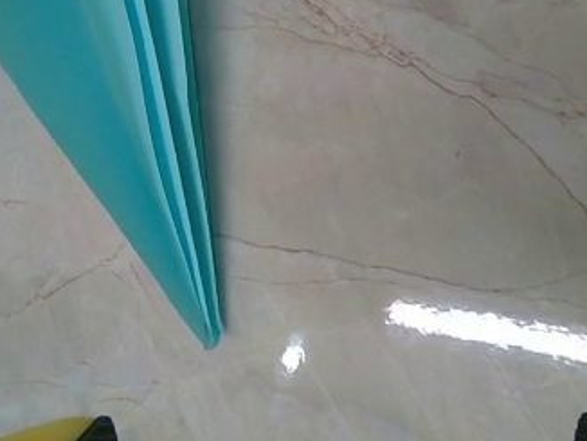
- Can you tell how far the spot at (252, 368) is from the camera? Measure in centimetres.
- about 17.0 cm
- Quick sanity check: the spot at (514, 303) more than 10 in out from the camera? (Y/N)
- N
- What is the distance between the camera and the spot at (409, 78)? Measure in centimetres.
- about 12.6 cm
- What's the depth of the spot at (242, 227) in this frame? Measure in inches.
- about 6.4 in
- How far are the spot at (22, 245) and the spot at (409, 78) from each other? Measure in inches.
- about 6.3 in
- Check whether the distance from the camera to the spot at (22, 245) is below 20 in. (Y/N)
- Y
